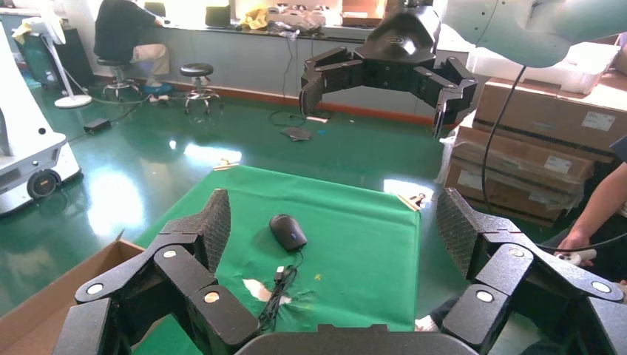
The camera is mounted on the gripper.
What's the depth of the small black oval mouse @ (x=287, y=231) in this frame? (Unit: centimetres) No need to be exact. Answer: 70cm
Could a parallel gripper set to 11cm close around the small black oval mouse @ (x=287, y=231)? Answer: yes
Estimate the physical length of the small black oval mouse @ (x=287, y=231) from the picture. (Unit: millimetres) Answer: 93mm
